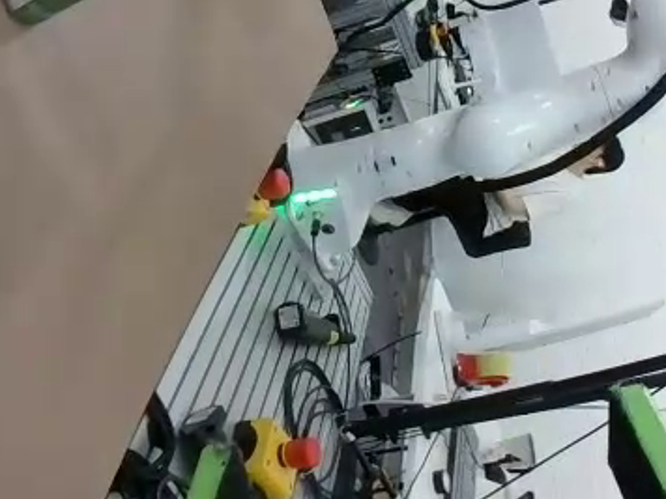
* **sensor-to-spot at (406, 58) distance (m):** 2.70
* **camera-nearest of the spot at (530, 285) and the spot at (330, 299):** spot at (330, 299)
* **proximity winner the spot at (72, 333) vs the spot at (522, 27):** spot at (72, 333)
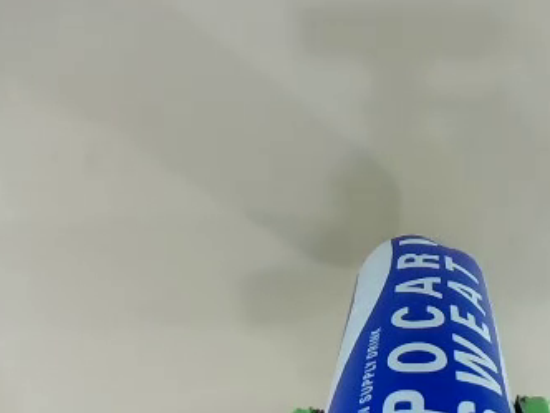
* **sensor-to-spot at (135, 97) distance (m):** 0.25
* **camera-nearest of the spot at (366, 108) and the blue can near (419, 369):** blue can near (419, 369)
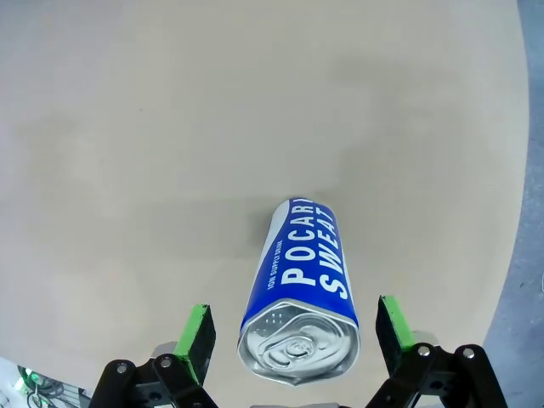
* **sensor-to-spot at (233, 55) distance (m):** 0.21
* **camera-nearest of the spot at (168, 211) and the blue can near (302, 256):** blue can near (302, 256)
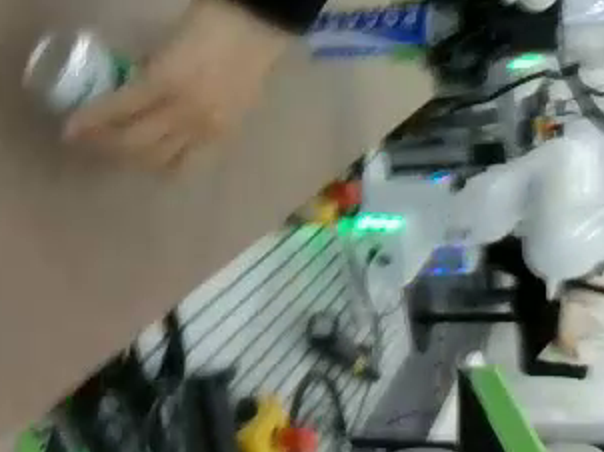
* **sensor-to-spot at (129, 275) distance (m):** 0.55
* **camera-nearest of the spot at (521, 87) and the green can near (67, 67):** green can near (67, 67)
